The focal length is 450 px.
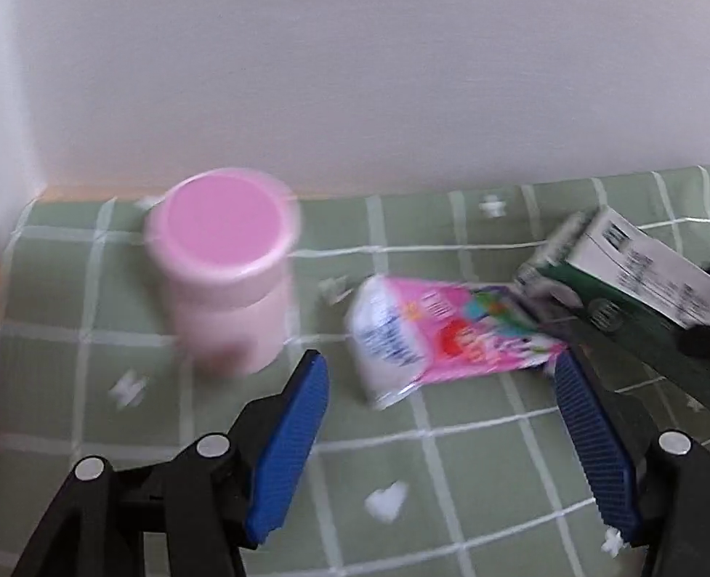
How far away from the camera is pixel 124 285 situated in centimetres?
18.5

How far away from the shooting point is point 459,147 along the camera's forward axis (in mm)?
243

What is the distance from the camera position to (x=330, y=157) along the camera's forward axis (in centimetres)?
23.7

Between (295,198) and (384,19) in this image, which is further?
(295,198)

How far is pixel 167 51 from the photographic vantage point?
0.170 m

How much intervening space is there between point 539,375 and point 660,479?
0.144 metres

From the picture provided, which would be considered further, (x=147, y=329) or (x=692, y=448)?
(x=147, y=329)

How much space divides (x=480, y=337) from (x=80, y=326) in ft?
0.593

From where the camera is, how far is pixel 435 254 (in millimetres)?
232

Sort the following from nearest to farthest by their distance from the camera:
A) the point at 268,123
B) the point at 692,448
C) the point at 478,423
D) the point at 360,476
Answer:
1. the point at 692,448
2. the point at 360,476
3. the point at 478,423
4. the point at 268,123

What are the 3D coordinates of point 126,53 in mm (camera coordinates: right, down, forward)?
(-111, -102, 165)

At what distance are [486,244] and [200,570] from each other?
223mm

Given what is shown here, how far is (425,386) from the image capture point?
18.8cm

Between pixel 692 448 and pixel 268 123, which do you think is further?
pixel 268 123

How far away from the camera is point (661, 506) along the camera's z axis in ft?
0.184

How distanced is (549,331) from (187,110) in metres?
0.213

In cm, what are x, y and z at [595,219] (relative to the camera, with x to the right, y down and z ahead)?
(12.1, -3.4, 20.1)

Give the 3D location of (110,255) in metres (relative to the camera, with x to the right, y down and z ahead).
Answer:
(-0.118, -0.013, 0.189)

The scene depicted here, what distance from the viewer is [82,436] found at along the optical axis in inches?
5.67

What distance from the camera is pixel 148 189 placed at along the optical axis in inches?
8.87

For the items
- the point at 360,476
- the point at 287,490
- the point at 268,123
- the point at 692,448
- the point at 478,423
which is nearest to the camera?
the point at 692,448

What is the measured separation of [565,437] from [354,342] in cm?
10.6
